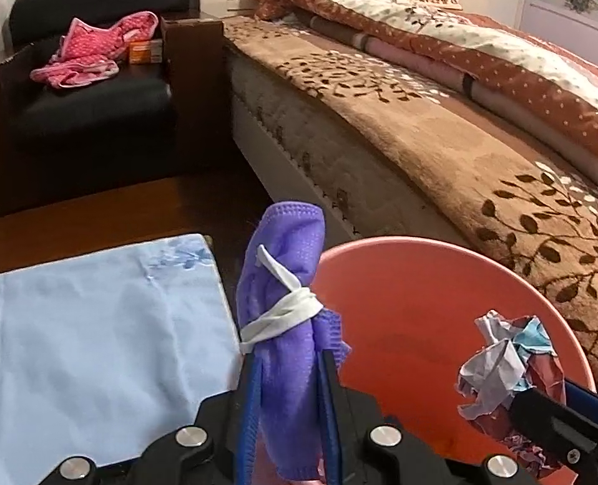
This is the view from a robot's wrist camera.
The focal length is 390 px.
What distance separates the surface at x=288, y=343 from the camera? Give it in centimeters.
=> 12.2 centimeters
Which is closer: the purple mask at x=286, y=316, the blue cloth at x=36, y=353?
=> the purple mask
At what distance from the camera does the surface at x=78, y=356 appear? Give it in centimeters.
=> 21.8 centimeters
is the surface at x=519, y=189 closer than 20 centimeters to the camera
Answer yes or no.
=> no
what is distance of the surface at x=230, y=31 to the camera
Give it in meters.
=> 1.170 meters
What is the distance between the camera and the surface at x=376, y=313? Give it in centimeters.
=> 30.9 centimeters
